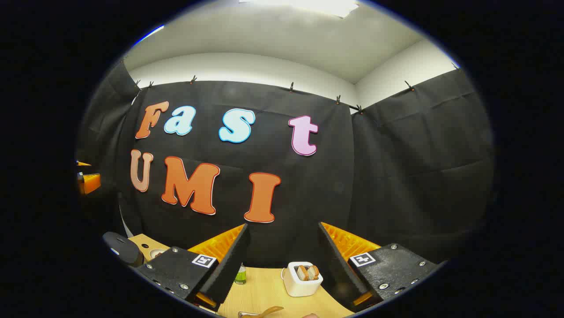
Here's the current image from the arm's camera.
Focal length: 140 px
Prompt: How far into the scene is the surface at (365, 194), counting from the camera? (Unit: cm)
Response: about 80.4cm

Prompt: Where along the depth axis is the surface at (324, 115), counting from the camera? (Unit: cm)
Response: about 105.2cm

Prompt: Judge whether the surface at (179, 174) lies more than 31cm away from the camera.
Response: yep

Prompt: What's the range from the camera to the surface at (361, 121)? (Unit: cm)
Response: about 114.8cm

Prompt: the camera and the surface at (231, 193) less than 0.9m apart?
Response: yep

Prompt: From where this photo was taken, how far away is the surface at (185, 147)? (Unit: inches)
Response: about 25.6in

